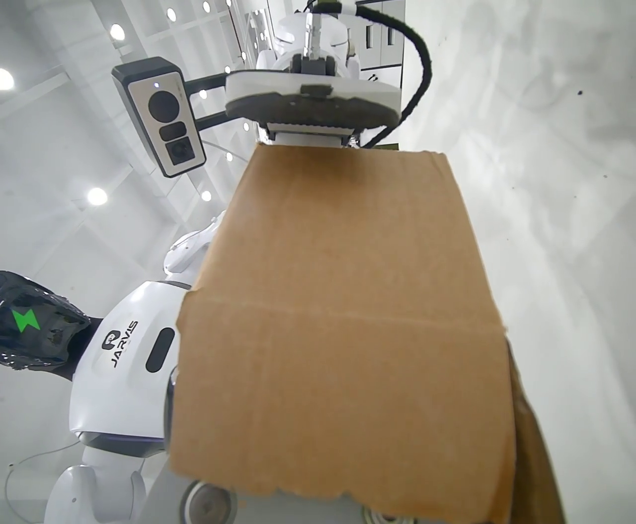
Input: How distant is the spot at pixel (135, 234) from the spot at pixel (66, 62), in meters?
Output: The direct distance between the spot at pixel (66, 62) and the spot at pixel (135, 234) works out to 2.73 m.
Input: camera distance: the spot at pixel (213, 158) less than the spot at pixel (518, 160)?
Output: no
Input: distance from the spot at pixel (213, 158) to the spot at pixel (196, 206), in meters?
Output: As the crow flies, the spot at pixel (213, 158) to the spot at pixel (196, 206) is 1.27 m.
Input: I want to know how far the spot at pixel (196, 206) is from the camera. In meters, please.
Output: The camera sees the spot at pixel (196, 206) at a depth of 5.15 m.
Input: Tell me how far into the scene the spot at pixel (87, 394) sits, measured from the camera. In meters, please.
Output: Measured from the camera, the spot at pixel (87, 394) is 0.33 m away.
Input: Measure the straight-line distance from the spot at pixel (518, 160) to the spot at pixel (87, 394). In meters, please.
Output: The straight-line distance between the spot at pixel (518, 160) and the spot at pixel (87, 394) is 0.59 m.
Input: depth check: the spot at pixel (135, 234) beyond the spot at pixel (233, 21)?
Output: no
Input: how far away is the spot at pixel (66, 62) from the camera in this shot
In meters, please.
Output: The camera is separated from the spot at pixel (66, 62) by 3.02 m.
